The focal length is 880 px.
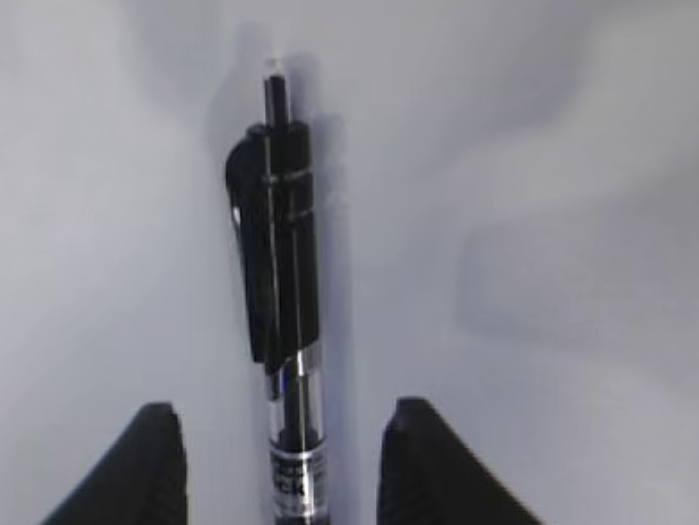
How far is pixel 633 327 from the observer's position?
175mm

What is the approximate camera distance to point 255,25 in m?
0.156

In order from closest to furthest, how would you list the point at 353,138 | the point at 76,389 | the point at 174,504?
the point at 174,504 → the point at 353,138 → the point at 76,389

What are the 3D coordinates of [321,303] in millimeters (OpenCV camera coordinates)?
(-6, 8, 176)

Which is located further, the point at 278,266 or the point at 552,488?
the point at 552,488

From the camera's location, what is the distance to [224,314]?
17.7cm

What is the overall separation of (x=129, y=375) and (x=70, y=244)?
3.1 centimetres

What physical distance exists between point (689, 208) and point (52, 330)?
0.127m

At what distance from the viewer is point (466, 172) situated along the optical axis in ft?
0.542

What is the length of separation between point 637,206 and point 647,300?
0.019 meters

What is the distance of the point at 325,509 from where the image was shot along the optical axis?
0.186 metres

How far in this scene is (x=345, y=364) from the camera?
7.12 inches

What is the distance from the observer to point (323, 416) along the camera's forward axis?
183 mm

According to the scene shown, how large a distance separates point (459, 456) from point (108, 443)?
0.112 meters

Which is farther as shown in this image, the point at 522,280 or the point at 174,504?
the point at 522,280

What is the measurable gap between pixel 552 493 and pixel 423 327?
0.047 m

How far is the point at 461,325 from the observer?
177mm

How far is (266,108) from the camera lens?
15.8 cm

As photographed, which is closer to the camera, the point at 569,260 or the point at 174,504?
the point at 174,504

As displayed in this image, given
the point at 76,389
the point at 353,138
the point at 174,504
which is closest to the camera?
the point at 174,504

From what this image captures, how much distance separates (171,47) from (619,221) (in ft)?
0.291

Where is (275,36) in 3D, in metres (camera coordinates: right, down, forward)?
(-0.013, -0.041, 0.157)

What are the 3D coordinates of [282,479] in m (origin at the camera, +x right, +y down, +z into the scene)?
(-0.014, 0.044, 0.180)
